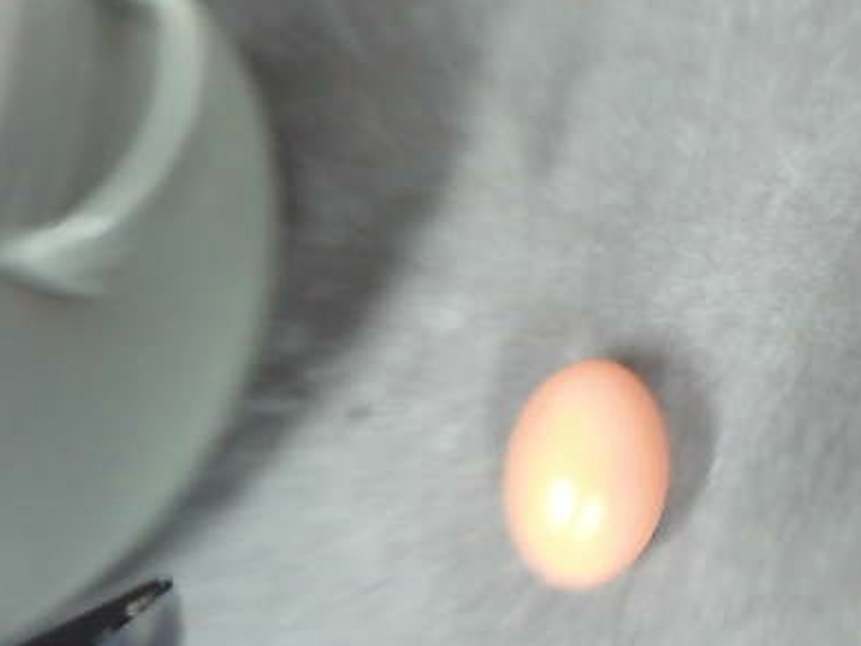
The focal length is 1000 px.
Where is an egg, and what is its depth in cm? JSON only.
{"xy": [589, 456], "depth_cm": 25.0}
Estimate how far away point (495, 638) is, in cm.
28.2
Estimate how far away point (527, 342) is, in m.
0.298
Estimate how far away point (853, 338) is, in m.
0.278
